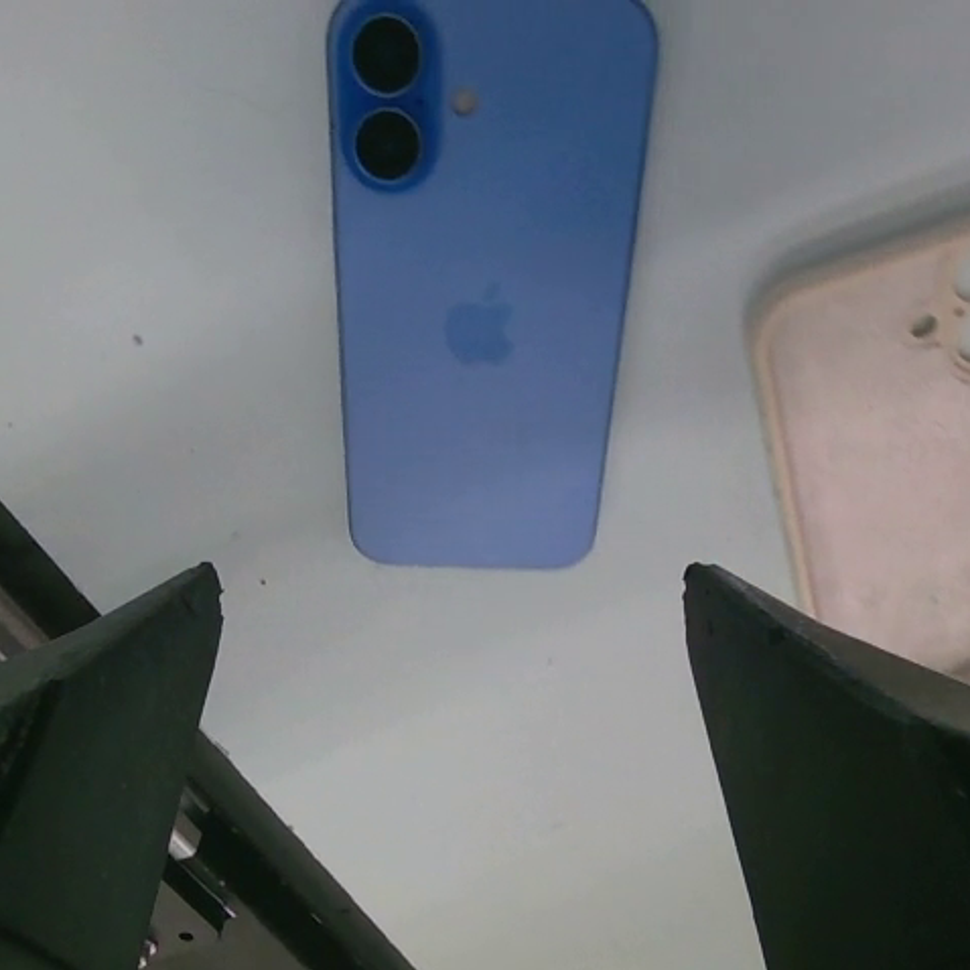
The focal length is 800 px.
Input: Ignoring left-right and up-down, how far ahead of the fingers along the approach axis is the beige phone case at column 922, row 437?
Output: about 6.7 cm
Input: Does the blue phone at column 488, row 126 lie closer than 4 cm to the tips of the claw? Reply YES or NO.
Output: NO
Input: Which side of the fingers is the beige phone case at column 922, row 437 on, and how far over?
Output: 12.9 cm right
